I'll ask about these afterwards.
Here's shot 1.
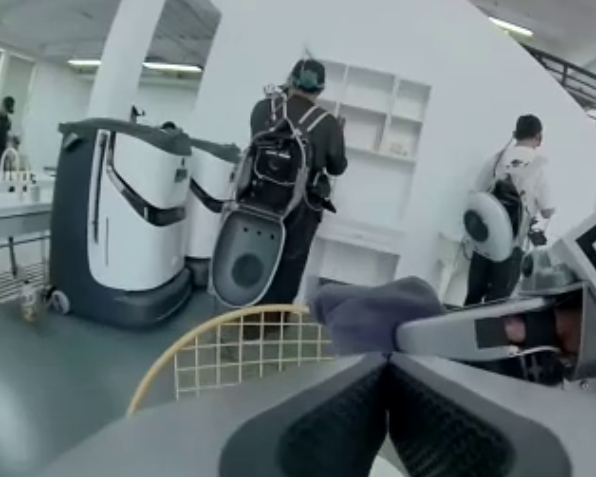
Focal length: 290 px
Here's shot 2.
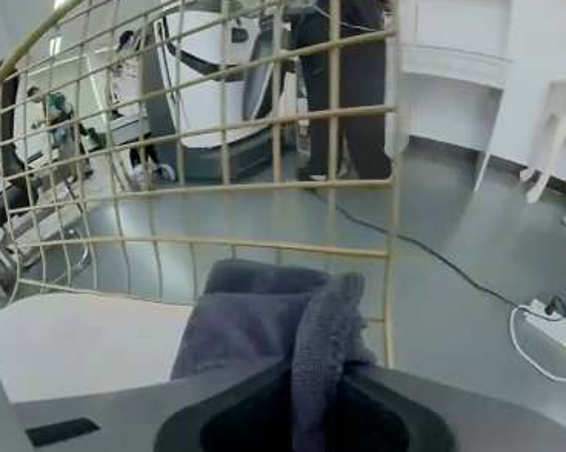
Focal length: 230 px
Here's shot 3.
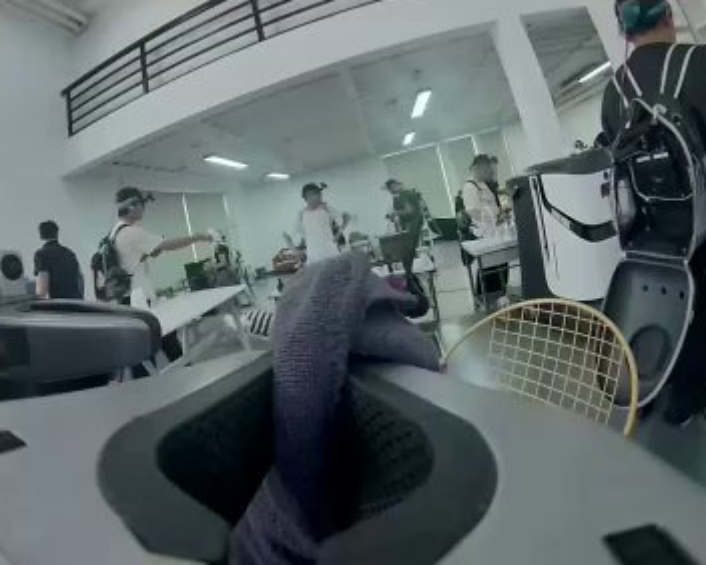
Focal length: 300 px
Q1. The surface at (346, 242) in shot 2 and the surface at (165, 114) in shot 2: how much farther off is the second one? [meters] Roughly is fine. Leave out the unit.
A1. 0.4

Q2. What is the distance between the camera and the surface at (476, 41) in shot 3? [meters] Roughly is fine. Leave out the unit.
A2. 2.6

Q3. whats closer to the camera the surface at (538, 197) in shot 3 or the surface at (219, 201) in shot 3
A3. surface at (538, 197) in shot 3

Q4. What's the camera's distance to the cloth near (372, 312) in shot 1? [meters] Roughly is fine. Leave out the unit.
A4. 0.2

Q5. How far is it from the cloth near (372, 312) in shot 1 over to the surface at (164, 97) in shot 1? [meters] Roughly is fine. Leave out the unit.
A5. 5.6

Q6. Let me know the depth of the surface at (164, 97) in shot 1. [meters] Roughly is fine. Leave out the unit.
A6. 4.7

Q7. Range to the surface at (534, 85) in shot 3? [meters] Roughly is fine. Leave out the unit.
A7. 2.0

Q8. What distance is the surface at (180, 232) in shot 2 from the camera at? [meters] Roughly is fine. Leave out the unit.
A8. 1.1

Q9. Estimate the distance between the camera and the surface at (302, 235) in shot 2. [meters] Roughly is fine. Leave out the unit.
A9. 1.0

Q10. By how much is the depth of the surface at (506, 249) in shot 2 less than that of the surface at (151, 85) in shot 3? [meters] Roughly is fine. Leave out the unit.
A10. 1.7

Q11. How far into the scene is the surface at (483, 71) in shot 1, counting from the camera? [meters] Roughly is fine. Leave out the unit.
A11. 1.8

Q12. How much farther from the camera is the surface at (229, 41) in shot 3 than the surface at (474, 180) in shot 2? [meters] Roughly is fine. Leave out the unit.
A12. 1.1

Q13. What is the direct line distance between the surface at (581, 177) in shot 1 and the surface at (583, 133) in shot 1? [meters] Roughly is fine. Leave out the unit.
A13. 0.4

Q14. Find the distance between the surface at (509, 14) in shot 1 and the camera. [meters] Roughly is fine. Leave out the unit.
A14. 3.9

